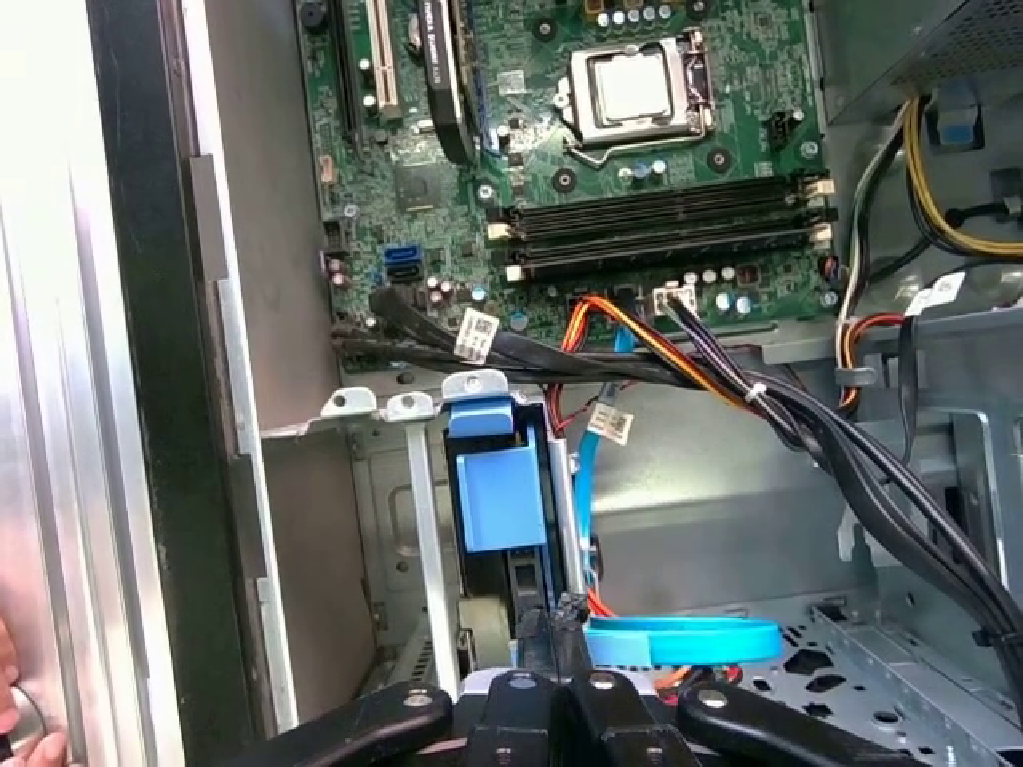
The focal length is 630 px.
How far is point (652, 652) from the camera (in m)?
0.16
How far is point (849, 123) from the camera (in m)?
0.31
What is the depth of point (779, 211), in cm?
29.6
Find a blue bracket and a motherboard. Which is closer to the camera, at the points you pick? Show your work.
Blue bracket: pixel (499, 480), depth ≈ 16.8 cm
Motherboard: pixel (523, 155), depth ≈ 30.8 cm
Depths: 16.8 < 30.8
Closer: blue bracket
